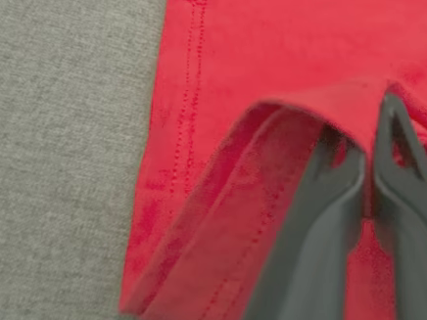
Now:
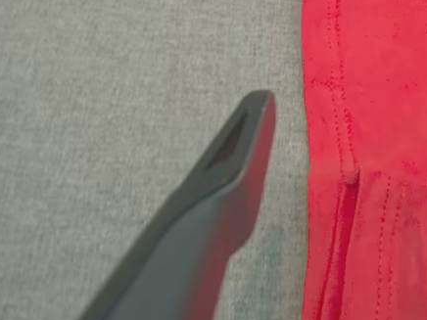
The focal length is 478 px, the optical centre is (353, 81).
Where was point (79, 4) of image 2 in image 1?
out of view
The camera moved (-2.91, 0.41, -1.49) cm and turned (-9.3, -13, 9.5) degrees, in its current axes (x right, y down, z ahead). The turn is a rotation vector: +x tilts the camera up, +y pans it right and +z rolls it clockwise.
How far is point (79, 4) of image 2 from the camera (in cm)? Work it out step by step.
In image 1: out of view, so can't triangulate
Depth: about 20.4 cm
